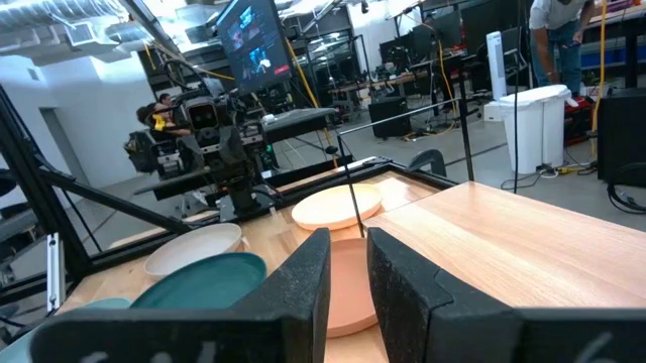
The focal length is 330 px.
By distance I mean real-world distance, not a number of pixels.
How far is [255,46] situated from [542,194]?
77.76 inches

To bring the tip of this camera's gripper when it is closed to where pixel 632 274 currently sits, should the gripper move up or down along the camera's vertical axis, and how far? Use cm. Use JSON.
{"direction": "down", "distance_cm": 5.7}

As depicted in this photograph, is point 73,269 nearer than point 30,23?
Yes

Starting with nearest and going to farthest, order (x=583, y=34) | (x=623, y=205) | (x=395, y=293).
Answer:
(x=395, y=293) → (x=623, y=205) → (x=583, y=34)

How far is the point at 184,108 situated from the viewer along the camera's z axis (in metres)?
0.538

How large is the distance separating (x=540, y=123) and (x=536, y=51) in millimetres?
874

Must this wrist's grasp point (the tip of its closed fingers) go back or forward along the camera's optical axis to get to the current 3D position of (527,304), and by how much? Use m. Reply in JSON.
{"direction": "forward", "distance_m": 0.158}

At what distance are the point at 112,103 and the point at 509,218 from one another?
5.590 m

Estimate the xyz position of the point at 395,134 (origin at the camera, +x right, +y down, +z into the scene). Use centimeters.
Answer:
(95.0, -63.9, 424.1)

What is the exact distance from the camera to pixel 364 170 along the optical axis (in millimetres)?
813

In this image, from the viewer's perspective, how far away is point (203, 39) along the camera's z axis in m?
4.446

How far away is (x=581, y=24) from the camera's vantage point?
2.655 metres

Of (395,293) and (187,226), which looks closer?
(395,293)

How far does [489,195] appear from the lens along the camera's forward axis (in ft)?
1.521

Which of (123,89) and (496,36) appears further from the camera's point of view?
(123,89)

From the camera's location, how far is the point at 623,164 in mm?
1778

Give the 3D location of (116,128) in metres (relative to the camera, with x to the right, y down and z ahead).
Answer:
(-3.050, -0.825, 4.833)

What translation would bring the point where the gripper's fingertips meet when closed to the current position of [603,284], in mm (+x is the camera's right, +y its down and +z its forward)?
(222, 65, 159)

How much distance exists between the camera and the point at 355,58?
4.750 metres

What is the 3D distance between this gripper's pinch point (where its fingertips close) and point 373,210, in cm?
49.0

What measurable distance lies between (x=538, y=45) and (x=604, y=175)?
5.097ft

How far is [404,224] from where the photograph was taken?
1.461ft

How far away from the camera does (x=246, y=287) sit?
1.519 ft

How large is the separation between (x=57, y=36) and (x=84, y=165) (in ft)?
5.666

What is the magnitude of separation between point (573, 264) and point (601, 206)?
6.548ft

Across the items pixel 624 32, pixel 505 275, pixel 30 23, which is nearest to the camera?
pixel 505 275

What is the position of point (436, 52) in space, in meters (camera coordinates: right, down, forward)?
(1.343, -1.535, 3.815)
